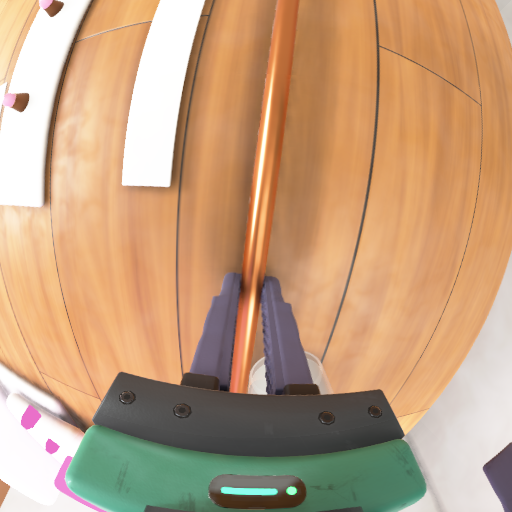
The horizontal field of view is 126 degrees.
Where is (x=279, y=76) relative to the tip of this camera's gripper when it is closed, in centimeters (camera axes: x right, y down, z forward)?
(1.7, -12.8, -5.8)

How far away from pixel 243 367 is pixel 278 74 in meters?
0.210

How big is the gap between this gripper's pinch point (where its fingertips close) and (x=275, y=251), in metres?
0.031

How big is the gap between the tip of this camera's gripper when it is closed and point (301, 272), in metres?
0.042

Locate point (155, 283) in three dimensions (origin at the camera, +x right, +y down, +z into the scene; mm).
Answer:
(-84, 23, 181)

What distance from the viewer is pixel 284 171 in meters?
0.155

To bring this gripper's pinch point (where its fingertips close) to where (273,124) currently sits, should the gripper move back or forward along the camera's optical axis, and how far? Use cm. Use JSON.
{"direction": "back", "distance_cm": 4.8}

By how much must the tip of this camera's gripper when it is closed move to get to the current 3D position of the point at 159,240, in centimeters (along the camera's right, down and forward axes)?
(-7.2, -3.3, 0.3)

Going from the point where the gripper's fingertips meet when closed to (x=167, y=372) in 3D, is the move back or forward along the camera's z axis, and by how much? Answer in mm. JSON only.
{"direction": "forward", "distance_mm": 48}

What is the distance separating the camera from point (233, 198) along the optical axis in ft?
0.528

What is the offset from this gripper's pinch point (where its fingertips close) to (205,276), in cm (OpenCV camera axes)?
(-3.6, -0.5, 1.3)

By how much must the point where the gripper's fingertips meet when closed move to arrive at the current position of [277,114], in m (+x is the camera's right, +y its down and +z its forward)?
(0.016, -0.103, -0.050)

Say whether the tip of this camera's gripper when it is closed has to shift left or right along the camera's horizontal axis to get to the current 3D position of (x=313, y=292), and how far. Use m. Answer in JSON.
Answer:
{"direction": "right", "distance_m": 0.051}

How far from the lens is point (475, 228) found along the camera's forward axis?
167 mm

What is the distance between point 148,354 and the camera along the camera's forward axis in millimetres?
207

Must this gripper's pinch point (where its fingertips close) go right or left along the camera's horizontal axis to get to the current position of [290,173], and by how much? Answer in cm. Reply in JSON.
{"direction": "right", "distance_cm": 2.8}

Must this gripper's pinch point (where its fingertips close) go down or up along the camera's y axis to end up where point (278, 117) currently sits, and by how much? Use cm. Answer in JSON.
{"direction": "up", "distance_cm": 10.1}

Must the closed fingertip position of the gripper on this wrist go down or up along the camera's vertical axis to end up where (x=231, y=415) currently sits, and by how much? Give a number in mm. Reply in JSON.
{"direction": "down", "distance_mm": 18}
